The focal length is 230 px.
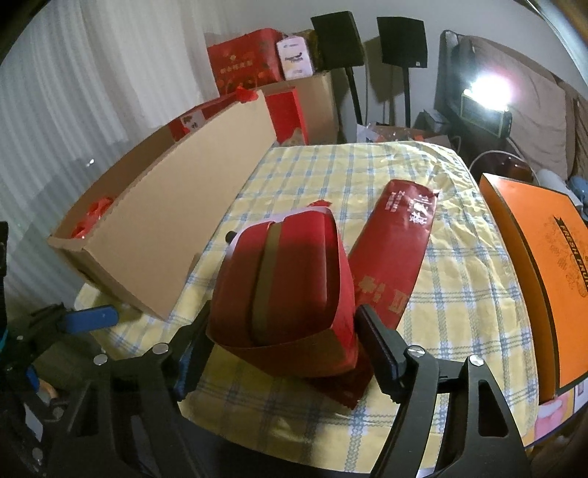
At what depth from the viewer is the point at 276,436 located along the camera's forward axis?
4.20 inches

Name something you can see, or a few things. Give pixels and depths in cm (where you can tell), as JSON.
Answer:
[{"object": "yellow checked tablecloth", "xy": [368, 173], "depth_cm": 28.1}, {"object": "red gift box", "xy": [290, 279], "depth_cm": 8.9}, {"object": "orange flat box", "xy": [544, 257]}, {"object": "long red packet", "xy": [401, 250], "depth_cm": 17.6}]

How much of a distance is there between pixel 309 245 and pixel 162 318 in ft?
0.566

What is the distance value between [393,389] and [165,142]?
0.544 meters

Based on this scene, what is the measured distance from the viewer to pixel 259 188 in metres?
0.310

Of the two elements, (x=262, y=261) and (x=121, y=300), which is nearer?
(x=262, y=261)

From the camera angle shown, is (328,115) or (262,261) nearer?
(262,261)

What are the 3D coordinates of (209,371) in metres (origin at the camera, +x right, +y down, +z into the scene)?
(-0.061, 0.099, 0.148)

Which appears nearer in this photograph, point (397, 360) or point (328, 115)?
point (397, 360)

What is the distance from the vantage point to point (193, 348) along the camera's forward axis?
0.253 feet

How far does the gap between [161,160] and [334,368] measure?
21.4 centimetres

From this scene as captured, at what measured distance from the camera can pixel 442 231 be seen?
18.9cm

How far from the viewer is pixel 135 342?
17.6cm

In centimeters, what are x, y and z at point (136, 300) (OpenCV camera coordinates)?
(-13.4, 5.1, 16.3)

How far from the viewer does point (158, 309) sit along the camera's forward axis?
0.594 feet

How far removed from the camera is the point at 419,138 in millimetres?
611

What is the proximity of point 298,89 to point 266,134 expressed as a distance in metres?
0.384

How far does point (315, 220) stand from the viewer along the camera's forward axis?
11.3 cm
